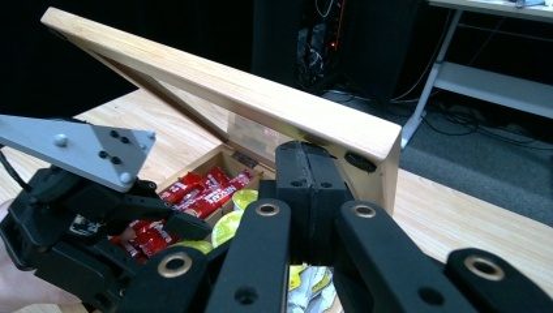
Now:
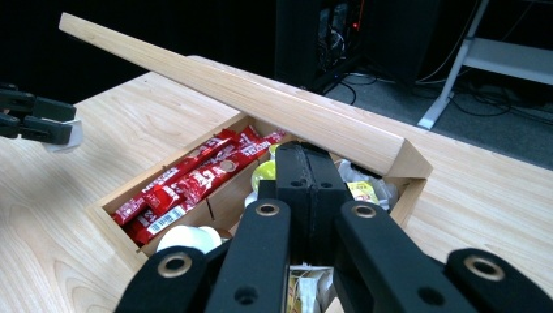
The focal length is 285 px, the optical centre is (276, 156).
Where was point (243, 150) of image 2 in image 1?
[207, 197]
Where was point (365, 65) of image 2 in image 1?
[343, 83]
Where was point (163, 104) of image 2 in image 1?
hidden
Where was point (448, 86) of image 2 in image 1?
[420, 106]
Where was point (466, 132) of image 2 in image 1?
[437, 150]
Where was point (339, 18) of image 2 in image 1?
[317, 38]
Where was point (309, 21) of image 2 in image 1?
[288, 41]
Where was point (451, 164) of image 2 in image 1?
[415, 203]
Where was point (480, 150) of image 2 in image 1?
[442, 187]
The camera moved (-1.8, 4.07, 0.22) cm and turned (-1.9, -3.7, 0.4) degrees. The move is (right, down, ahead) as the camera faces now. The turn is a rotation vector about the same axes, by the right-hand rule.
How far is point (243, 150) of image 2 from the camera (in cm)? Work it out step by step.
In image 1: (207, 197)
Lens distortion: small
Corrected for the turn = (207, 197) rotated by (1.9, 3.7, -0.4) degrees = (227, 187)
Disparity in y = 187 − 150 = 37 px
Pixels from centre = 187 − 156 = 31 px
Depth = (focal length × move down − pixels from centre × move ahead) / disparity = (285 × 4.07 − 31 × 0.22) / 37 = (1159.95 − 6.82) / 37 = 1153.13 / 37 = 31.2 cm
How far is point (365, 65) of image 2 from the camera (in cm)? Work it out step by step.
In image 1: (343, 83)
Lens distortion: small
Corrected for the turn = (343, 83) rotated by (1.9, 3.7, -0.4) degrees = (363, 71)
Disparity in y = 71 − 65 = 6 px, too small to triangulate
Estimated depth ≈ 202.1 cm
